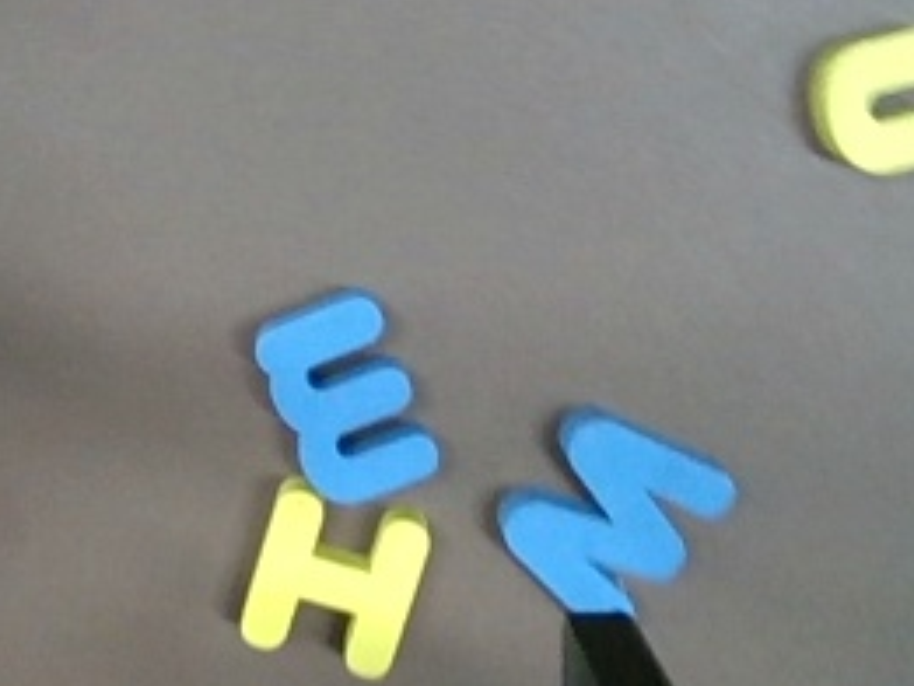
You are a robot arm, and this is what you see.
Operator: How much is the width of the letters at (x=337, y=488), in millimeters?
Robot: 24 mm
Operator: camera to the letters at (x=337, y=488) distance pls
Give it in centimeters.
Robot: 24.9 cm
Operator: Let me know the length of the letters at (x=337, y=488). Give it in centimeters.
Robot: 3.8 cm
